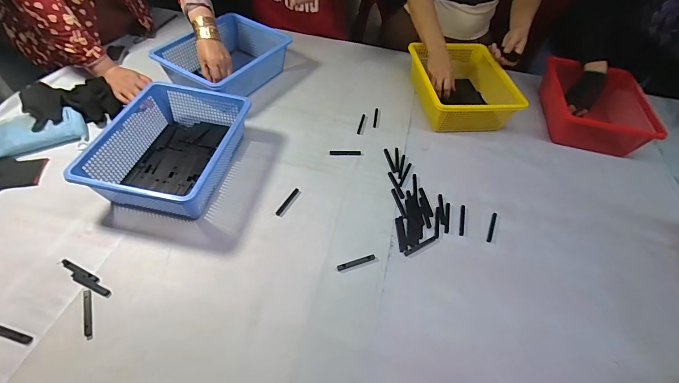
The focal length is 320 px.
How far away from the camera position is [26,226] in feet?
2.04

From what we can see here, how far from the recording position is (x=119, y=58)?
39.01 inches

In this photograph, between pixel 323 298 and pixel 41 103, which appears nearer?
pixel 323 298

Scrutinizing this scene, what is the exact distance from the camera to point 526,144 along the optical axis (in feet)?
2.73

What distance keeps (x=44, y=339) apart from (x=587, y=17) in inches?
62.11

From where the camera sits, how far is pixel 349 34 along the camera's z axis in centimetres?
182.1

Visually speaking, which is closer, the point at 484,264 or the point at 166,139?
the point at 484,264

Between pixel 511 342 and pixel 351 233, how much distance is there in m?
0.34

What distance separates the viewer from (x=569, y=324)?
1.896 feet

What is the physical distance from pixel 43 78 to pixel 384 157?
93.4 centimetres

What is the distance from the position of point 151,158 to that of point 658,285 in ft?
3.66

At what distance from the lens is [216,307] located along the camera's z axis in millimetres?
539

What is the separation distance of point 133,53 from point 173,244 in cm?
75.3

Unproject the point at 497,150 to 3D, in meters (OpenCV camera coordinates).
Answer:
(0.425, -0.110, 0.874)

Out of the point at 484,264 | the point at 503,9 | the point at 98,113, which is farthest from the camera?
the point at 503,9

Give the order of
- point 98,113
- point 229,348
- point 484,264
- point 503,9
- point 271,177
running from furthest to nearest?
point 503,9, point 98,113, point 271,177, point 484,264, point 229,348

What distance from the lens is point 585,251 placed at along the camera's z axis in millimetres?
728

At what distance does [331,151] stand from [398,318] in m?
0.41

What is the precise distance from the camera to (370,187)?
73.7 cm

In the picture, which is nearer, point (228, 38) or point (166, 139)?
point (166, 139)

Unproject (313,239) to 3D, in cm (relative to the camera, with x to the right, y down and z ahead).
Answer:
(-5.2, 9.4, 64.3)

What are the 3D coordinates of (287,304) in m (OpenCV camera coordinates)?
(-0.090, 0.195, 0.561)

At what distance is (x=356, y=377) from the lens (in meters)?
0.49
